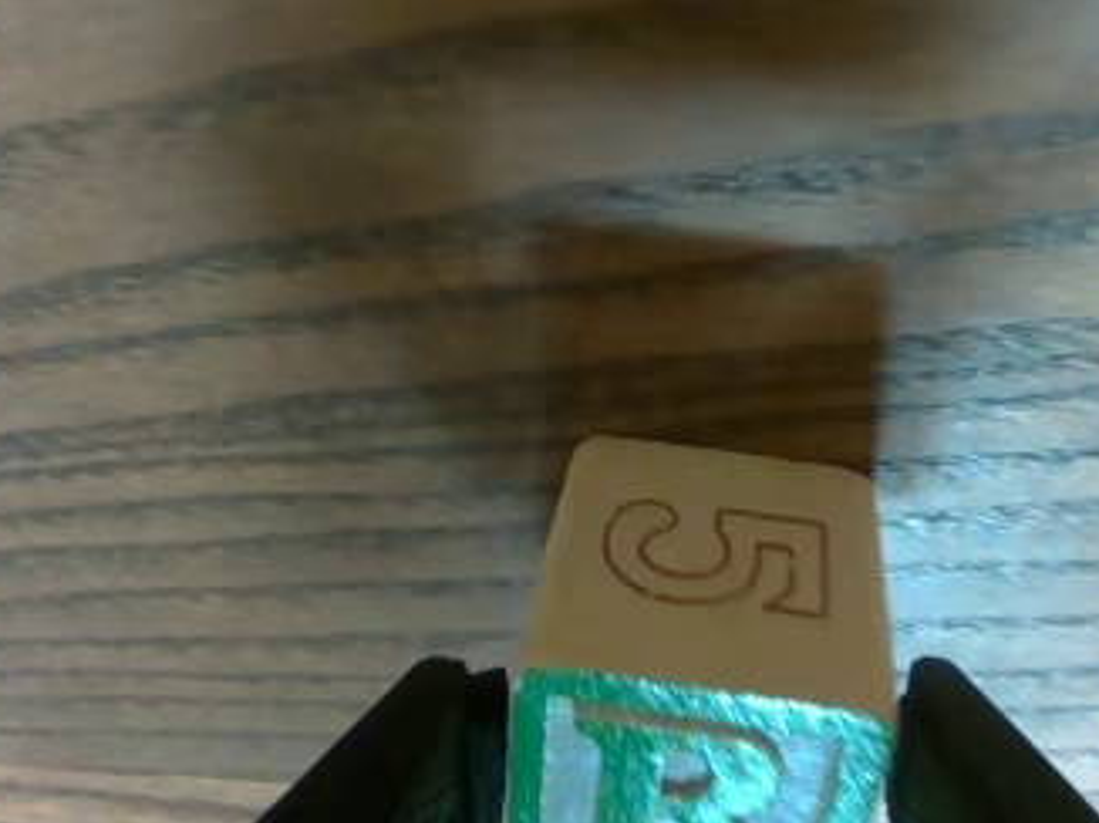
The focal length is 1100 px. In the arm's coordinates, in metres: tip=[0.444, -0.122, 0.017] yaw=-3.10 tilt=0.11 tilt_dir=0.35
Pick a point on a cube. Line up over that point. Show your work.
Cube: at (702, 706)
Spot straight below the gripper: (648, 722)
Offset right in the picture ~ 0.004 m
Offset up in the picture ~ 0.011 m
Picture right, in the arm's axes = (cos(yaw), sin(yaw)) = (cos(-3.10), sin(-3.10)) = (-0.999, -0.042)
Picture up, in the arm's axes = (-sin(yaw), cos(yaw)) = (0.042, -0.999)
Move = offset right * picture right + offset up * picture up = 0.004 * (-0.999, -0.042) + 0.011 * (0.042, -0.999) = (-0.004, -0.011) m
Target = tip + move = (0.444, -0.122) + (-0.004, -0.011) = (0.440, -0.133) m
Distance to move = sqrt((-0.004)**2 + (-0.011)**2) = 0.012 m
Already lined up (within 0.02 m)? 0.012 < 0.02, so yes
